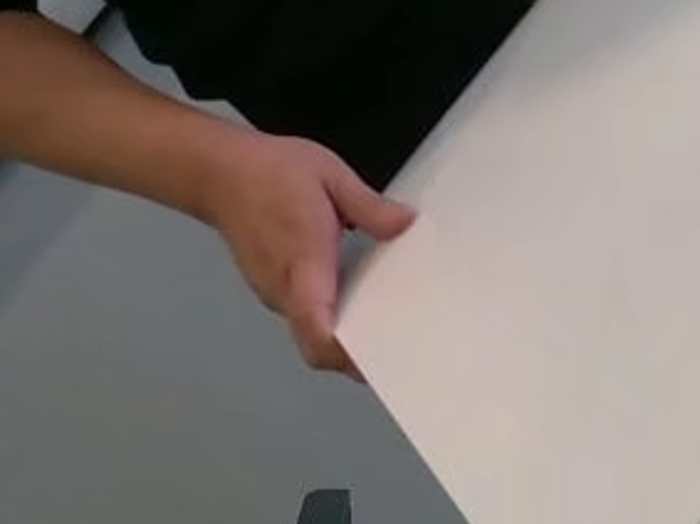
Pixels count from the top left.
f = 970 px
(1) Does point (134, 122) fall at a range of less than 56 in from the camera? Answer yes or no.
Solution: yes
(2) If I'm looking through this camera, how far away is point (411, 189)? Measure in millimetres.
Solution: 541 mm
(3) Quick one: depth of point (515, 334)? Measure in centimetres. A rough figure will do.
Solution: 34 cm
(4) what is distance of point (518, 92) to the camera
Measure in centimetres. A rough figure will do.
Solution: 50 cm
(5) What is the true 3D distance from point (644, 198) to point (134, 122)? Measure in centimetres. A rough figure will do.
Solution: 34 cm
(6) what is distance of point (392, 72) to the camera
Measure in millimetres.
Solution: 638 mm
